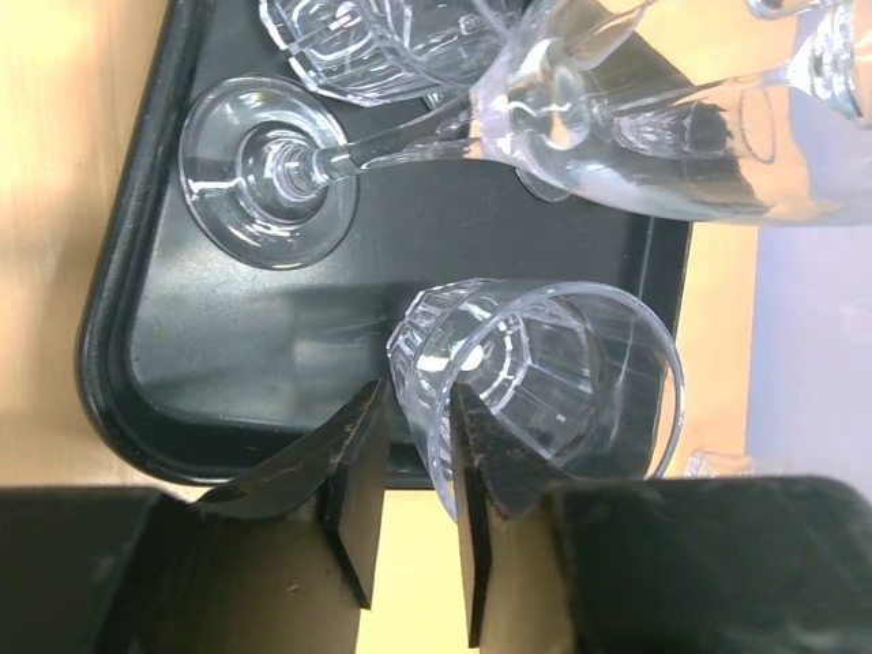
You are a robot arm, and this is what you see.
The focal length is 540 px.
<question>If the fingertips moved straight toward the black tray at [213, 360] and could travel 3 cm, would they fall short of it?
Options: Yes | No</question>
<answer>Yes</answer>
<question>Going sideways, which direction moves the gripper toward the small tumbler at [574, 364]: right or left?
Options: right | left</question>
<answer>right</answer>
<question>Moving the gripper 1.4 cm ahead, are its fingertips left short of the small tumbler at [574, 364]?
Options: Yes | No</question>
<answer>Yes</answer>
